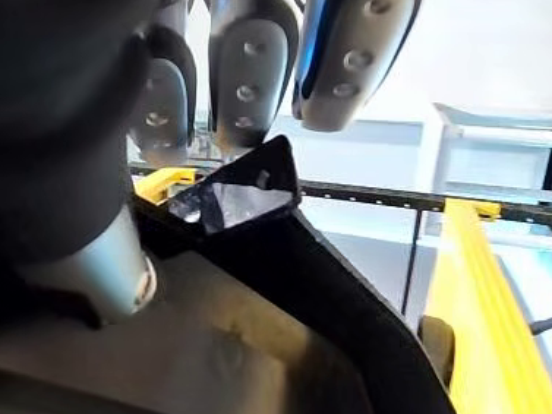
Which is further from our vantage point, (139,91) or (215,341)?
(215,341)

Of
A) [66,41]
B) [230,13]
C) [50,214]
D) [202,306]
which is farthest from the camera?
[202,306]

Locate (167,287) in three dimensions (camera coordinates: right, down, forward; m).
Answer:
(-0.036, 0.027, 0.144)

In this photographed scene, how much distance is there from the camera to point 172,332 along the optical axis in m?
0.143

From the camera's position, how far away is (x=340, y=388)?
0.679ft

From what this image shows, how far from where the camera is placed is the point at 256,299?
0.580ft

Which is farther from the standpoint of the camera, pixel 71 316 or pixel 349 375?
pixel 349 375

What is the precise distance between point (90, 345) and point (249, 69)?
0.085 m

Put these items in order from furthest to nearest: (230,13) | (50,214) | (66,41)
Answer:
(230,13) → (50,214) → (66,41)

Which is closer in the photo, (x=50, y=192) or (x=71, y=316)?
(x=50, y=192)

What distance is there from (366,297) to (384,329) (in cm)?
2.2

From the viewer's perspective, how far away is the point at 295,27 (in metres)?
0.098

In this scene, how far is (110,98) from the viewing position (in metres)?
0.059

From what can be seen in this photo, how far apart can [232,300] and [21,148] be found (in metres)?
0.121

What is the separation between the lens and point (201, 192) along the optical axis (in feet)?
0.498

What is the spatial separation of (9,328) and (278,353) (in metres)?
0.113

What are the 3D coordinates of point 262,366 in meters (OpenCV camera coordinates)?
(-0.006, 0.062, 0.177)

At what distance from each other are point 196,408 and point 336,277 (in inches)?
2.79

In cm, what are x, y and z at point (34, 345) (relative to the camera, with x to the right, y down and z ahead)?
(-5.8, 3.4, 10.0)

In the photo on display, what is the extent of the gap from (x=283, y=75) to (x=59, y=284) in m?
0.072

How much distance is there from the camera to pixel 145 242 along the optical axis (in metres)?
0.142

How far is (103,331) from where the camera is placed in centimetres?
11.9

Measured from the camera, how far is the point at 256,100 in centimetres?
11.2
